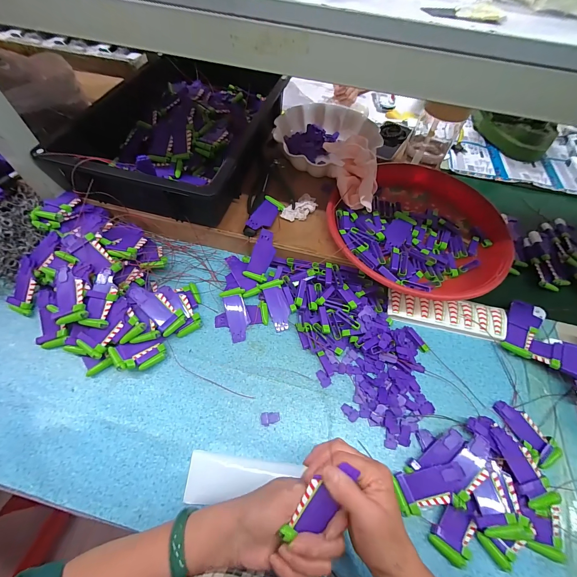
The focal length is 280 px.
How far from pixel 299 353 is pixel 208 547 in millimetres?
251

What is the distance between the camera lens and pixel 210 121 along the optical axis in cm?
55.5

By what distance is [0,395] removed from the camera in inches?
15.57

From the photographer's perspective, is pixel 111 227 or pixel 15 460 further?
pixel 111 227

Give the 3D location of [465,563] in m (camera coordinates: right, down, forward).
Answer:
(0.205, 0.320, 0.320)

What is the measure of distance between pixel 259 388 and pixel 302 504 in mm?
173

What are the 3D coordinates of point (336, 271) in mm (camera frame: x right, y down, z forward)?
(84, -30, 485)

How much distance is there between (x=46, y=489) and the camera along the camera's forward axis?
1.124 feet

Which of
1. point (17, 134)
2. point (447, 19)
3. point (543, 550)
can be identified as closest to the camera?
point (447, 19)

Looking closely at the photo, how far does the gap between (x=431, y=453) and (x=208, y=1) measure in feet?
1.871

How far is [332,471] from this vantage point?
0.262 meters

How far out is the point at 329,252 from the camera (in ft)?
1.582

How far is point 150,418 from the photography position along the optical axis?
390 millimetres

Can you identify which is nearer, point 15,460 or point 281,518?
point 281,518

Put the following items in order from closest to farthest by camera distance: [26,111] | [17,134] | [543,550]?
[543,550] → [17,134] → [26,111]

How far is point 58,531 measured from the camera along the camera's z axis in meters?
0.780

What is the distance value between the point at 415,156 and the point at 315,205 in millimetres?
274

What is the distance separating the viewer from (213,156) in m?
0.541

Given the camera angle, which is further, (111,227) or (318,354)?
(111,227)

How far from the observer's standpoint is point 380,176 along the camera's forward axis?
1.960 ft

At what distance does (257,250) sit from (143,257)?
197mm

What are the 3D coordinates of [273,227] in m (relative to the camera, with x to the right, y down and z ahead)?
(-0.028, -0.112, 0.503)

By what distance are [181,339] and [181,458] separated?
166 mm
